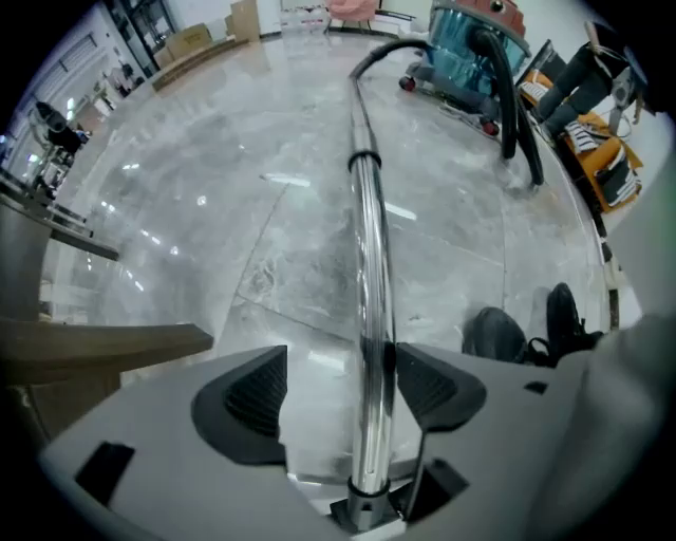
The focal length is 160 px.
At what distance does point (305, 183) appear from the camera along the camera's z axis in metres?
0.253

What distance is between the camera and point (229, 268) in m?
0.221

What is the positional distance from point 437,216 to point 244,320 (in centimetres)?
34.9

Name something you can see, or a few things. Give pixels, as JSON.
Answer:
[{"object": "teal canister vacuum cleaner", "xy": [459, 64]}, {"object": "chrome wand", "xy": [368, 232]}, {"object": "black ribbed hose", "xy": [513, 112]}]

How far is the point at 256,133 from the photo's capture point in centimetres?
28.9

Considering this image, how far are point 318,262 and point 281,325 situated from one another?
0.335ft

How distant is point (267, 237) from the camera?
0.761ft

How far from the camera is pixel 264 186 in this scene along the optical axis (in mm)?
252

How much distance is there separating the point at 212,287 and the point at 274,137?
0.335 metres

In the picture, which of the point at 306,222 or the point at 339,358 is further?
the point at 306,222

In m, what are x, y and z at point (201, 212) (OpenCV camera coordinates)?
(-0.272, -0.110, 0.243)

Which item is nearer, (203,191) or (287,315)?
(287,315)

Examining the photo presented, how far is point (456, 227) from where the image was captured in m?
0.239

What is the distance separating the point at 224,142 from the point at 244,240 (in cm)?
31.9

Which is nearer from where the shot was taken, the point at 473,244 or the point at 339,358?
the point at 339,358

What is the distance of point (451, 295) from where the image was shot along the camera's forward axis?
0.702 ft

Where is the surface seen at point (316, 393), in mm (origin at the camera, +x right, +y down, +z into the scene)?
(-33, 167, 182)

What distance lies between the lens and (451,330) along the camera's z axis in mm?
202
